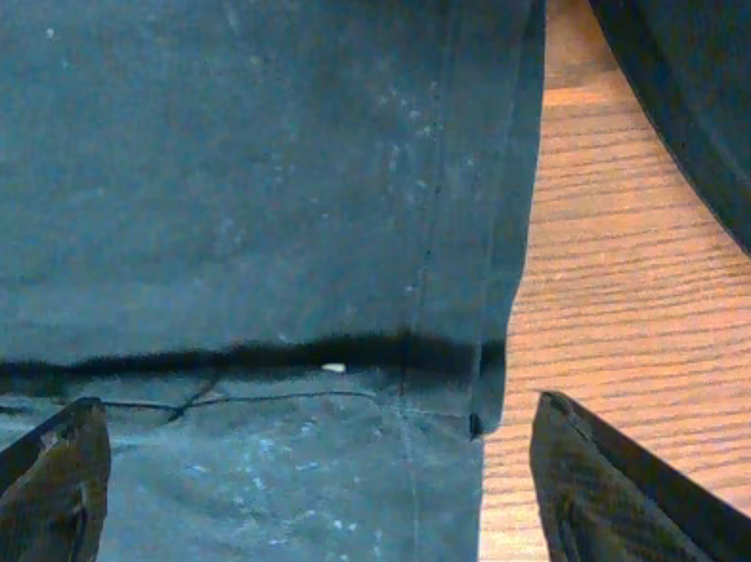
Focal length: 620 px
> Along the approach direction, how far is the fabric near [123, 167] past the fingertips? Measure in cm. A rough figure will do.
11cm
> What two moves in the plane perpendicular to the gripper's axis would put the TCP in line with the fabric near [123, 167]? Measure in cm. A rough figure will do.
6cm left, 0cm up
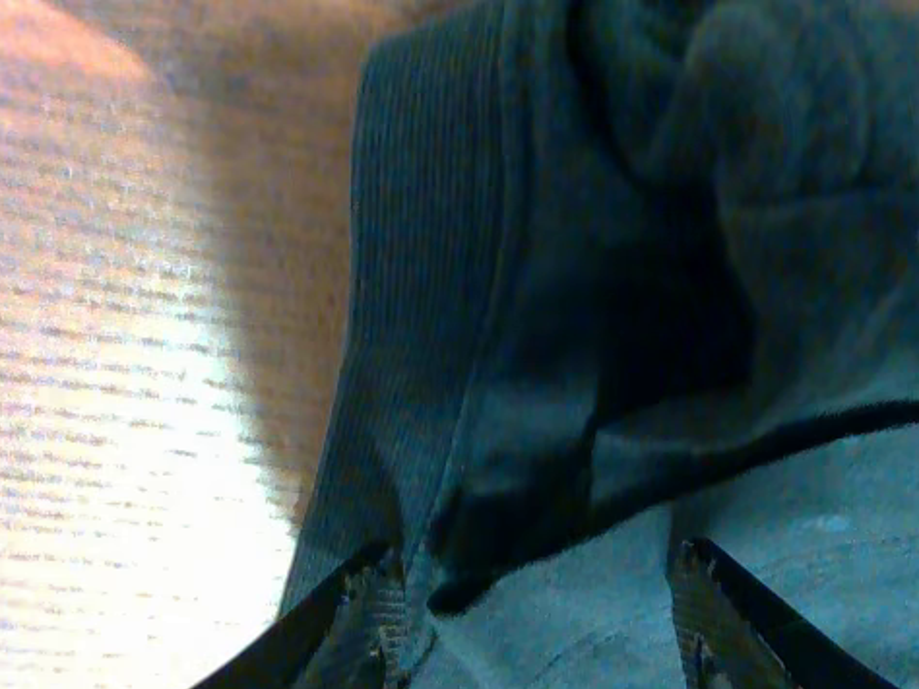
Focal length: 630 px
> What two moves in the plane perpendicular to the gripper's axis would put the TCP in line with the fabric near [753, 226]? Measure in cm. A rough figure will do.
3cm right, 5cm up
